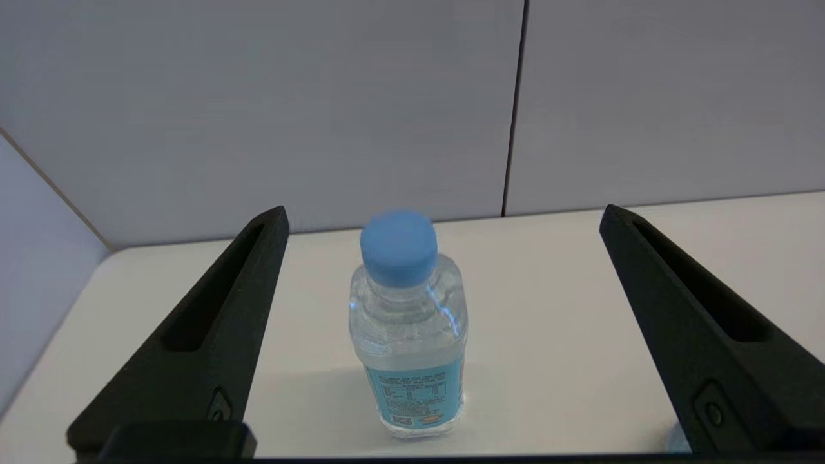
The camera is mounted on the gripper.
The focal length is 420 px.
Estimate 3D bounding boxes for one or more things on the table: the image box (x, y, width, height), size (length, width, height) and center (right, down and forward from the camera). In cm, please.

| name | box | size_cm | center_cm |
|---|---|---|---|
| clear plastic water bottle | [349, 211, 119, 227] | [5.4, 4.0, 17.7] | [0.1, 7.0, 23.0] |

